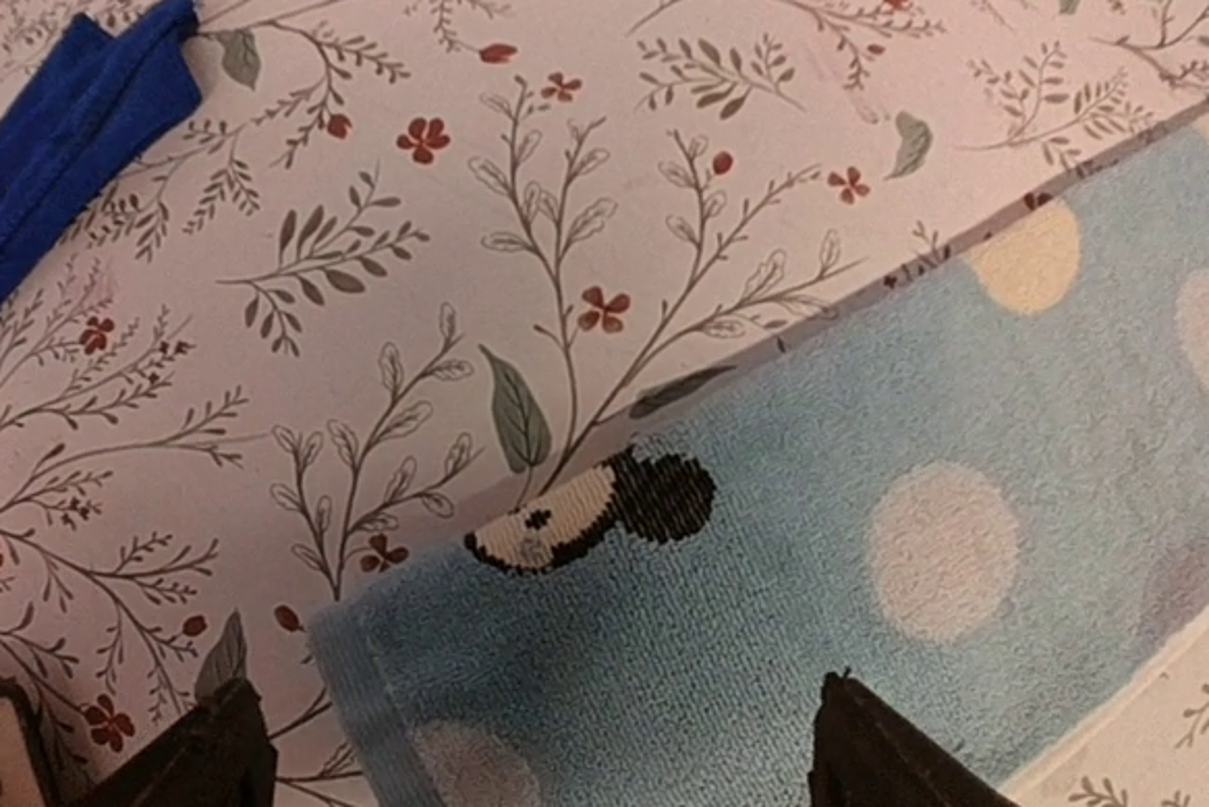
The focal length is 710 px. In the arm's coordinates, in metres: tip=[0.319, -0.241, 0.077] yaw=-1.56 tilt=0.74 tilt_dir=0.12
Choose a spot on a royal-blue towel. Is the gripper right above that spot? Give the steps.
Royal-blue towel: pixel (104, 96)
Spot straight below the gripper: (566, 670)
Gap right in the picture ≈ -0.163 m
Gap up in the picture ≈ 0.176 m
Picture right, in the arm's axes = (cos(yaw), sin(yaw)) = (cos(-1.56), sin(-1.56)) = (0.011, -1.000)
Picture up, in the arm's axes = (-sin(yaw), cos(yaw)) = (1.000, 0.011)
Move = gap right × picture right + gap up × picture up = -0.163 × (0.011, -1.000) + 0.176 × (1.000, 0.011) = (0.174, 0.165) m
Target = tip + move = (0.319, -0.241) + (0.174, 0.165) = (0.493, -0.076) m
Distance to move = √(0.174² + 0.165²) = 0.240 m
Lined up (within 0.02 m)? 0.240 ≥ 0.02, so no
